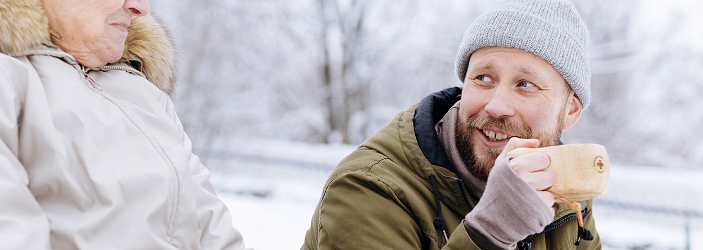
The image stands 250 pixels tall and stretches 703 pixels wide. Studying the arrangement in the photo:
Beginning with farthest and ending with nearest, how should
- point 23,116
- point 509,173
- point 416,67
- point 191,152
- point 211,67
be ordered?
point 416,67, point 211,67, point 191,152, point 509,173, point 23,116

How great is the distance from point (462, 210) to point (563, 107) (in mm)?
526

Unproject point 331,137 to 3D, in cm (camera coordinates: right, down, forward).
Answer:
(-44, 27, 1590)

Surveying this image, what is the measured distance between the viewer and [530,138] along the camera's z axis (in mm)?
2366

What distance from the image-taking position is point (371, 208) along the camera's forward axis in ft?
6.89

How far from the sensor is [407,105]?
55.1 ft

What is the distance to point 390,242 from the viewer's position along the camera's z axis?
2.06 metres

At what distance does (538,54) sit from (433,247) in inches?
27.0

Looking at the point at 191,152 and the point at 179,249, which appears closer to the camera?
the point at 179,249

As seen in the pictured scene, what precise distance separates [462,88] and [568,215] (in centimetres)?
56

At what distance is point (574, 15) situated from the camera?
256 cm

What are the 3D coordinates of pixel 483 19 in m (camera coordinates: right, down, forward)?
(0.43, -0.35, 2.45)

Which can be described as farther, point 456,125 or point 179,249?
point 456,125

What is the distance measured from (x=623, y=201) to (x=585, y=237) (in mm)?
6853

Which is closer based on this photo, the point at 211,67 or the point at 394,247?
the point at 394,247

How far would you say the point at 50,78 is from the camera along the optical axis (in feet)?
5.35

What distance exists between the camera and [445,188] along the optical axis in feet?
7.50

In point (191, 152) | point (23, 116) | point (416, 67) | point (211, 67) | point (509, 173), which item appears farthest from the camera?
point (416, 67)

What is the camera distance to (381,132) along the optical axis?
7.91 feet

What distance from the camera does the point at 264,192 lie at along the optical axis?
11.4 metres

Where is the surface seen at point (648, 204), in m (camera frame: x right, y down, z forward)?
(3.66, 0.98, 9.44)

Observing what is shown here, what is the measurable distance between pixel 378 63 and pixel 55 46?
1415cm

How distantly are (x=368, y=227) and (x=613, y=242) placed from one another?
711cm
